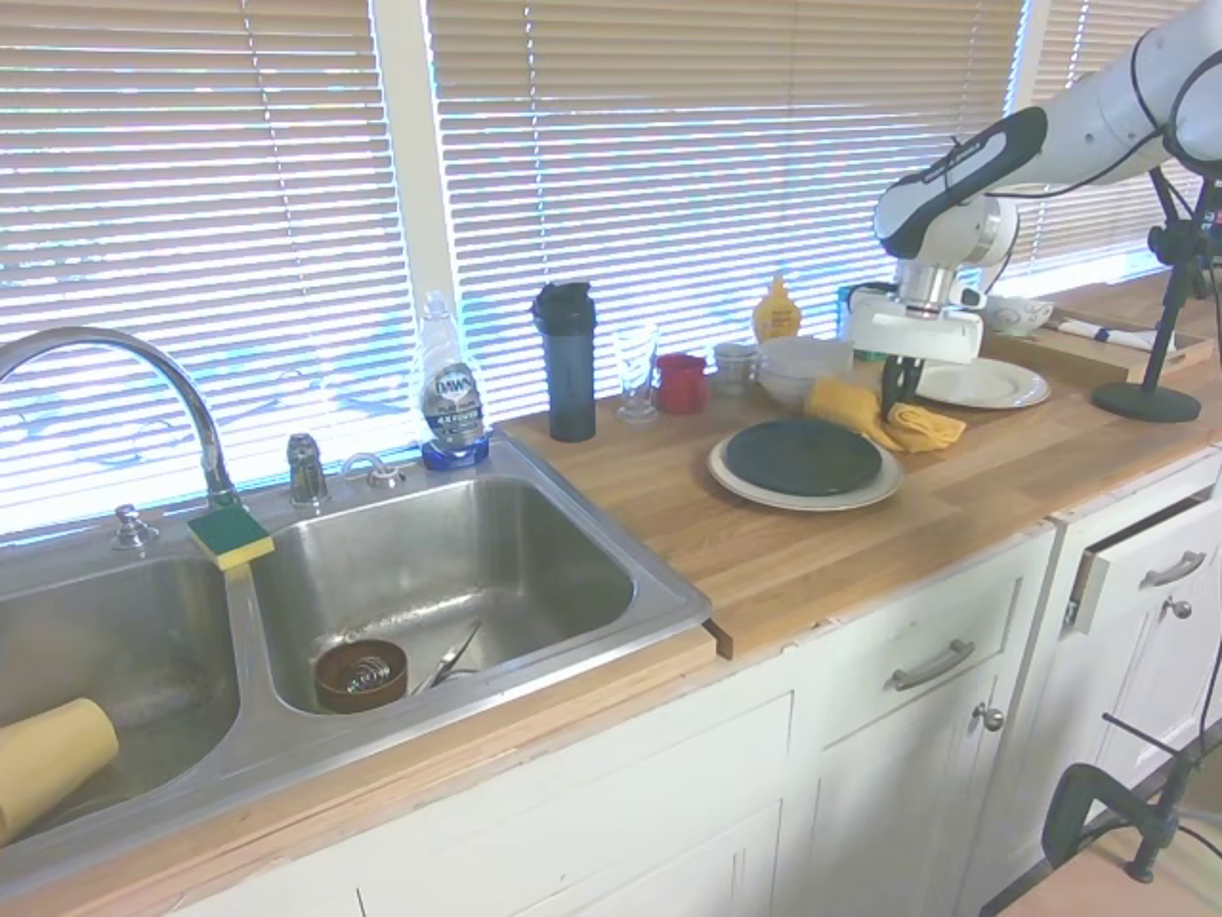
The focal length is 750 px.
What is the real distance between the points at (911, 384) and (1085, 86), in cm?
44.2
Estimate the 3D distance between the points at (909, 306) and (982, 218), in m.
0.161
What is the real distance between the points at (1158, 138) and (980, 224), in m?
0.234
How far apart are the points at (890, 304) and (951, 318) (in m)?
0.092
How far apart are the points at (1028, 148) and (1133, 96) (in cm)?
9.5
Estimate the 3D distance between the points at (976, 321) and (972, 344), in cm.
3.3
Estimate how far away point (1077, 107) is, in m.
0.732
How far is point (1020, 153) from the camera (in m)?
0.767
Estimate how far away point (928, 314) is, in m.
1.049
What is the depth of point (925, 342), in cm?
107.2
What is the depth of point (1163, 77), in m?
0.654
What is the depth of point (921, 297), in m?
1.033
